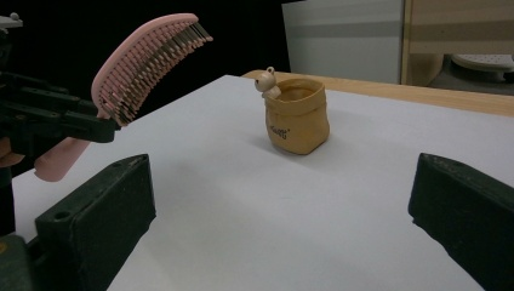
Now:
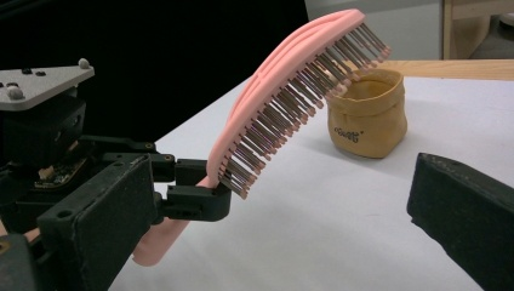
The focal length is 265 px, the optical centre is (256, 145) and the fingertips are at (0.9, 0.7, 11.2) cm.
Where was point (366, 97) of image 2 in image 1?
[292, 99]
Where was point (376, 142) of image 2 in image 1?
[301, 140]
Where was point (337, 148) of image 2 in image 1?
[273, 145]
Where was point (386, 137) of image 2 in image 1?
[309, 136]
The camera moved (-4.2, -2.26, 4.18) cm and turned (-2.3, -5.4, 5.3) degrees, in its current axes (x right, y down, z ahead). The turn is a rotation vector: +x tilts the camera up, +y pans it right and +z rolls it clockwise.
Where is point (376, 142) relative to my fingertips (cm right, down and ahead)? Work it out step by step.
Match in image 1: (301, 140)
Lens distortion: small
Without the rotation = (301, 140) rotated by (2.3, 5.4, -5.3) degrees = (326, 124)
Parallax in x = 326 − 376 = -50 px
Pixels from centre = 326 − 256 = 70 px
Depth = (focal length × move right − pixels from centre × move ahead) ÷ parallax = (265 × (-4.2) − 70 × 4.18) ÷ (-50) = (-1113 − 292.6) ÷ (-50) = -1405.6 ÷ (-50) = 28.1 cm
Right of the camera = (x − centre x) × depth ÷ focal length = (376 − 256) × 28.1 ÷ 265 = 12.7 cm
Down from the camera = (y − centre y) × depth ÷ focal length = (142 − 145) × 28.1 ÷ 265 = -0.3 cm
Offset = (right, down, depth) − fingertips = (12.7, -0.3, 28.1) − (0.9, 0.7, 11.2) = (11.8, -1.0, 16.9) cm
Between the fingers? no
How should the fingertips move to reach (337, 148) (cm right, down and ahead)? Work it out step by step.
Match in image 1: (273, 145)
Lens distortion: small
Without the rotation = (273, 145) rotated by (2.3, 5.4, -5.3) degrees = (298, 132)
Parallax in x = 298 − 337 = -39 px
Pixels from centre = 298 − 256 = 42 px
Depth = (focal length × move right − pixels from centre × move ahead) ÷ parallax = (265 × (-4.2) − 42 × 4.18) ÷ (-39) = (-1113 − 175.56) ÷ (-39) = -1288.56 ÷ (-39) = 33.0 cm
Right of the camera = (x − centre x) × depth ÷ focal length = (337 − 256) × 33.0 ÷ 265 = 10.1 cm
Down from the camera = (y − centre y) × depth ÷ focal length = (148 − 145) × 33.0 ÷ 265 = 0.4 cm
Offset = (right, down, depth) − fingertips = (10.1, 0.4, 33.0) − (0.9, 0.7, 11.2) = (9.2, -0.3, 21.8) cm
Between the fingers? no
